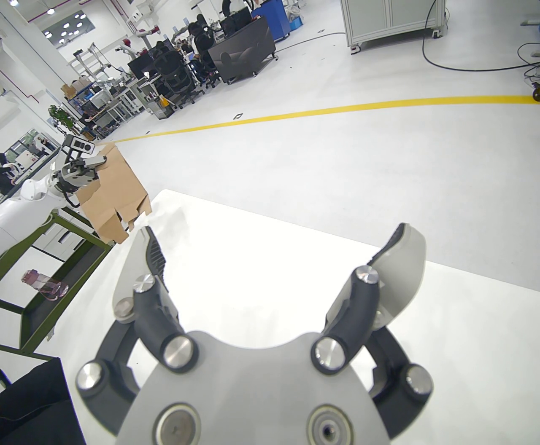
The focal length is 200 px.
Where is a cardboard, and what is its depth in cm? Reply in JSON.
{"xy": [115, 198], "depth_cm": 50.0}
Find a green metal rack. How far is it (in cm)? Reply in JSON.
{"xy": [68, 274], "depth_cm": 102.7}
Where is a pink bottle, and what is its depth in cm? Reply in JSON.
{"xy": [53, 289], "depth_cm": 85.4}
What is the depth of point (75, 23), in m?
4.638
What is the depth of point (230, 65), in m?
3.170
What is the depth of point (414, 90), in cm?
150.9
